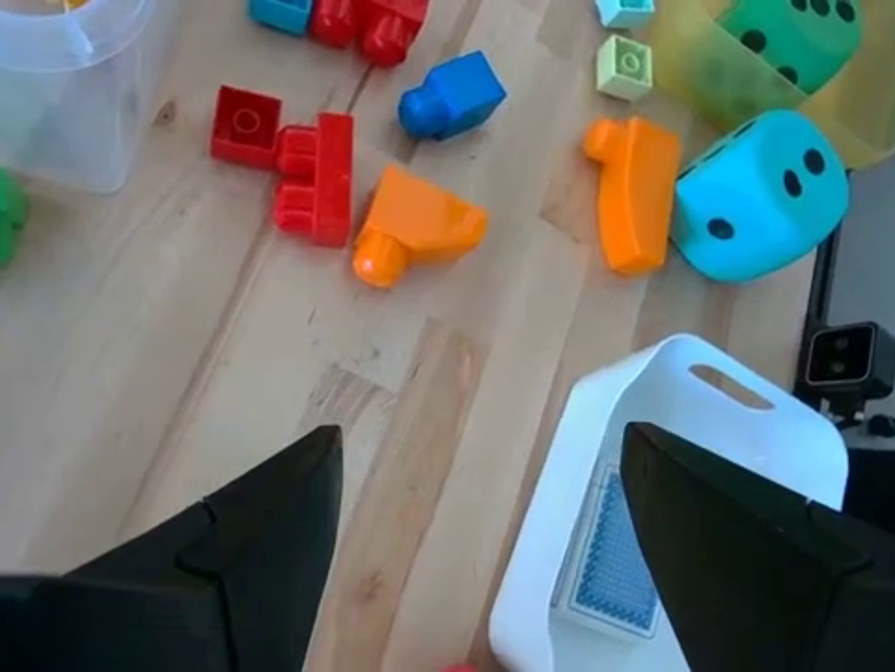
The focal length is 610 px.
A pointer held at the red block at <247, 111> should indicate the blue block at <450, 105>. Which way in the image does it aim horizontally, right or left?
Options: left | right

right

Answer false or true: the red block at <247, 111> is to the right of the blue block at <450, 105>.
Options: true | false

false

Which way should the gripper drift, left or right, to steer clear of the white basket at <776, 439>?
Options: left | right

left

